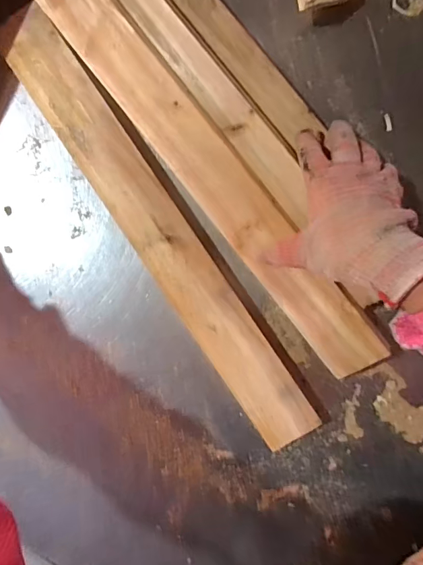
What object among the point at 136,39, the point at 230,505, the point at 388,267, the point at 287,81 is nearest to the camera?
the point at 388,267

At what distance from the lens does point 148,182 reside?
0.396 metres

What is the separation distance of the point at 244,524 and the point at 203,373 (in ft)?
0.576

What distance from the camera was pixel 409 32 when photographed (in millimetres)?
413

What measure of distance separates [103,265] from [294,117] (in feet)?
0.795

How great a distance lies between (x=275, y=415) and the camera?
1.406ft

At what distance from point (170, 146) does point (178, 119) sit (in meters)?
0.026

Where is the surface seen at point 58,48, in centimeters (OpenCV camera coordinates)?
(-15.1, -23.0, 38.2)

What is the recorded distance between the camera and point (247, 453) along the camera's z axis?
1.496 feet

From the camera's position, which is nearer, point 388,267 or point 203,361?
point 388,267

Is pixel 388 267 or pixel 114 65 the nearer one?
pixel 388 267

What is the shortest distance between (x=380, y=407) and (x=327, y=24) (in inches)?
15.61

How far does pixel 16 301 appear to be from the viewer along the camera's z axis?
0.426 m

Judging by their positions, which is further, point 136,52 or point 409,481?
point 409,481

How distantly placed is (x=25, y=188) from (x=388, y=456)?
1.569 ft

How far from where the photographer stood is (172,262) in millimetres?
407

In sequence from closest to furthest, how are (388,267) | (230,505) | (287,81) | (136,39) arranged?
(388,267)
(136,39)
(287,81)
(230,505)

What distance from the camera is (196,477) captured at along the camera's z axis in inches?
17.80

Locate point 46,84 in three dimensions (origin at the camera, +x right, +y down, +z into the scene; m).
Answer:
(-0.164, -0.197, 0.385)

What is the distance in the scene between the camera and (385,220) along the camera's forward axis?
0.338 m

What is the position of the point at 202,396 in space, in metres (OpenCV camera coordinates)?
(-0.011, 0.121, 0.443)

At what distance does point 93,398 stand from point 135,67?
13.44 inches

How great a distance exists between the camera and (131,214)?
0.399 metres
